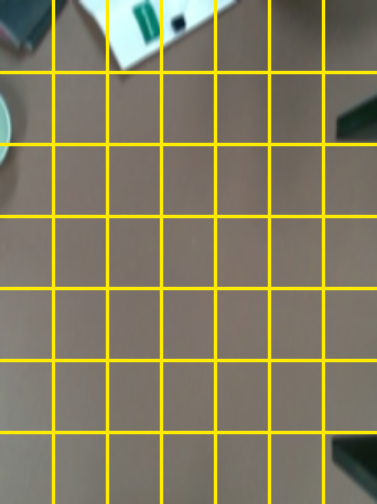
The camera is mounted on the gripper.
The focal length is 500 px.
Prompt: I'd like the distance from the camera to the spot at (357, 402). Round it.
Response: approx. 0.65 meters

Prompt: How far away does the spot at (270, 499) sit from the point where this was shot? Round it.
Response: approx. 0.62 meters

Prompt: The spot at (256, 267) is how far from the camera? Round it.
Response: approx. 0.61 meters

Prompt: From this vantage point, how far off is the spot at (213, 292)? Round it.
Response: approx. 0.60 meters

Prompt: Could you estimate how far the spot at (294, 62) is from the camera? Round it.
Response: approx. 0.62 meters

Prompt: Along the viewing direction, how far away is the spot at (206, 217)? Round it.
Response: approx. 0.59 meters

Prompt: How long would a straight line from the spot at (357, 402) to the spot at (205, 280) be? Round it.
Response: approx. 0.26 meters

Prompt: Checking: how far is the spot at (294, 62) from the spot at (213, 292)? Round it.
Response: approx. 0.30 meters

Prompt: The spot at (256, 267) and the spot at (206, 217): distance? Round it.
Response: approx. 0.09 meters

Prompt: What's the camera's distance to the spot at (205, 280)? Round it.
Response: approx. 0.59 meters

